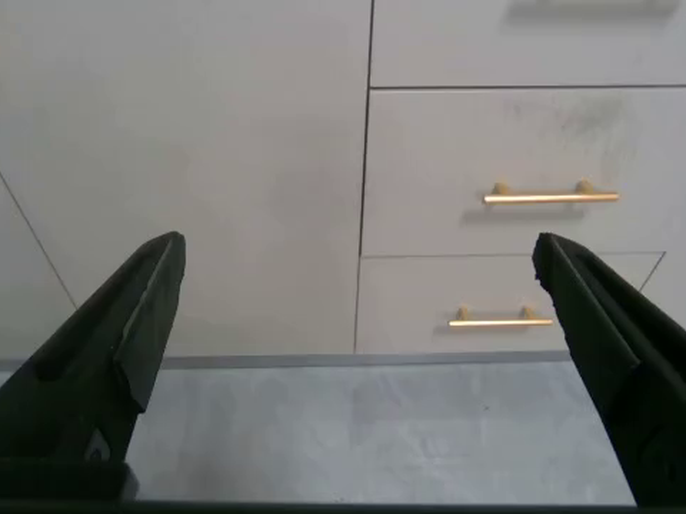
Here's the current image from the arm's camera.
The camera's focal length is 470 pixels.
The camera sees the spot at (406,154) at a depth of 53.1 cm.
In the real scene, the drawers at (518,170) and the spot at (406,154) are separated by 13.6 cm, point to point.
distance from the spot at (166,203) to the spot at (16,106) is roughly 18.1 cm
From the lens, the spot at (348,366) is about 80.1 cm away.
